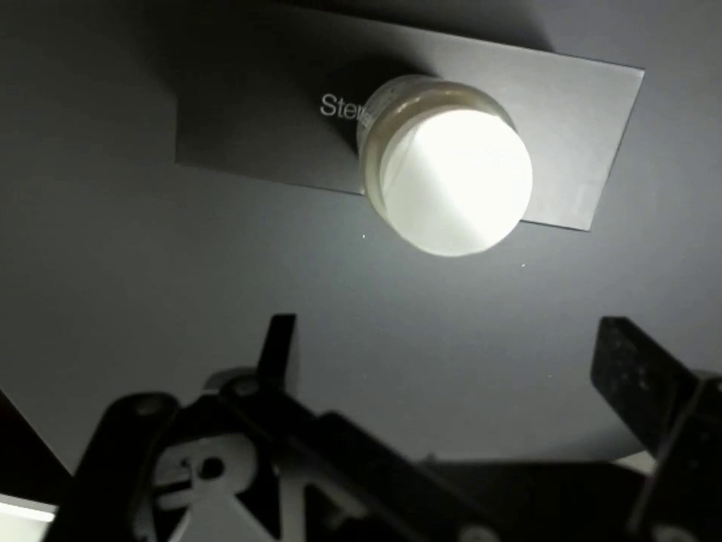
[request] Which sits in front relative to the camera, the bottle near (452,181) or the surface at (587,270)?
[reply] The bottle near (452,181)
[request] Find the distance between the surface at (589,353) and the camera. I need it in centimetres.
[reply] About 41.7 cm
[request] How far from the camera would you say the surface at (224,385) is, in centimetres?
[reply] About 11.5 cm
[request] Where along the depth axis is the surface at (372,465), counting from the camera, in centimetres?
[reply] About 8.5 cm
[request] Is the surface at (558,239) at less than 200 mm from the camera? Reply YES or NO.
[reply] NO
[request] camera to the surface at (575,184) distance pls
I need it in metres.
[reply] About 0.259 m
